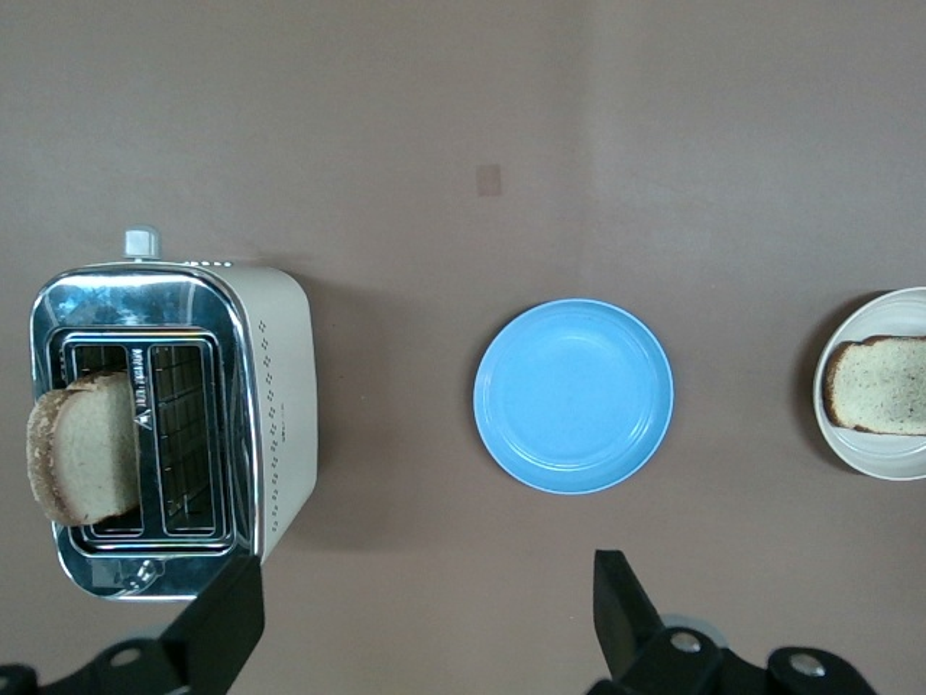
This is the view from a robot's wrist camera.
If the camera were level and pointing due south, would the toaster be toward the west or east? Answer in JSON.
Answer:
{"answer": "east"}
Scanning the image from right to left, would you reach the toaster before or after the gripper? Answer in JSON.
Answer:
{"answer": "after"}
